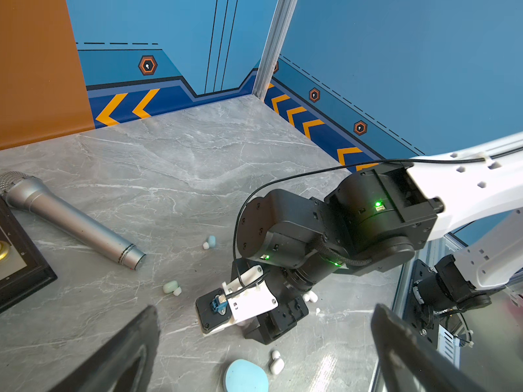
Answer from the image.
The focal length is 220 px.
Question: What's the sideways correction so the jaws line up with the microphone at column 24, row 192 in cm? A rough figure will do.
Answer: left by 35 cm

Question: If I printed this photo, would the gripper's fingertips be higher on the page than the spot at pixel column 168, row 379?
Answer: yes

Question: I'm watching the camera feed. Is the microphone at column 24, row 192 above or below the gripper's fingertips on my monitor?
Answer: above

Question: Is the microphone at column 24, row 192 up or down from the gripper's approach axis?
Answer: down

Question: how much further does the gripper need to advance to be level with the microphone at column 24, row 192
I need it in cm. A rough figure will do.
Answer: 23 cm

